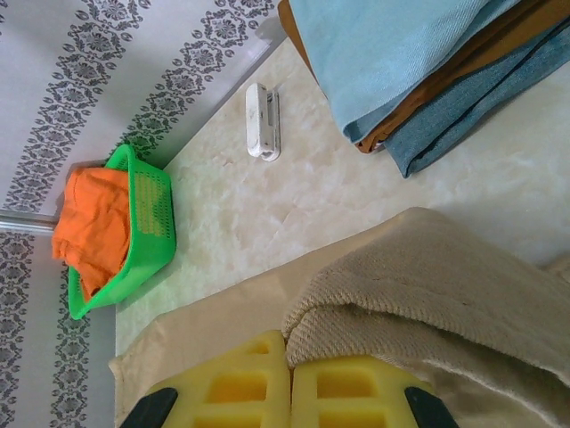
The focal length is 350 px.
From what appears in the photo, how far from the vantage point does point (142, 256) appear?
0.59 meters

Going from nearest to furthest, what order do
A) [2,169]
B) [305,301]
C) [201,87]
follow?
[305,301] → [201,87] → [2,169]

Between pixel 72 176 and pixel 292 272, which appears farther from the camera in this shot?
pixel 72 176

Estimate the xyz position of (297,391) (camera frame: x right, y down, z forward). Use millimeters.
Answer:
(2, 31, 62)

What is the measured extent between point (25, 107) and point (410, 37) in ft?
1.97

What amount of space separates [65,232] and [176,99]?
42.3 centimetres

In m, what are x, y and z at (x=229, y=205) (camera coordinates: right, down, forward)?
(-0.087, -0.019, 0.549)

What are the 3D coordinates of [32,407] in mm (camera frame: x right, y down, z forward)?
(-529, 398, 726)

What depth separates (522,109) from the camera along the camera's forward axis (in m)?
0.27

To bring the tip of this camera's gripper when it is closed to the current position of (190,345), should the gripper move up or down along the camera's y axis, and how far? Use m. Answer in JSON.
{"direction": "down", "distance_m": 0.172}

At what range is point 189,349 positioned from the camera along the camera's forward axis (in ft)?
1.87

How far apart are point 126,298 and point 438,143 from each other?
0.75 meters

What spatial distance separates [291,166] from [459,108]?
0.22m

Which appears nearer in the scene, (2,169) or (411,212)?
(411,212)

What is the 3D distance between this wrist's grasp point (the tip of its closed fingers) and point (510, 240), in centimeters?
24.3

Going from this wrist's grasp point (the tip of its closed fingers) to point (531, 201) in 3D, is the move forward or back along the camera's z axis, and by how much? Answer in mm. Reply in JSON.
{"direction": "forward", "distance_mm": 166}

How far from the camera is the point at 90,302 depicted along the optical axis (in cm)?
68.0

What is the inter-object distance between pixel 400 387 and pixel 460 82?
272mm

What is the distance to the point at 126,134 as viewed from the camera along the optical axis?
65.9cm

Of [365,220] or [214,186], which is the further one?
[214,186]

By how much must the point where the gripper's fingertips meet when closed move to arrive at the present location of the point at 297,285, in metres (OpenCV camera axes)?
(0.013, 0.045, 0.325)

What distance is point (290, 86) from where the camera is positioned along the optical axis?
482 millimetres

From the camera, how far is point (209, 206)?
0.59m

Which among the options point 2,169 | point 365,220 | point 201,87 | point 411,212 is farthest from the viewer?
point 2,169

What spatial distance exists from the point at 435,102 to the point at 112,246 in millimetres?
714

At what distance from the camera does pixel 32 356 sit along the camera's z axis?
2.497ft

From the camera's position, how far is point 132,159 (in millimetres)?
633
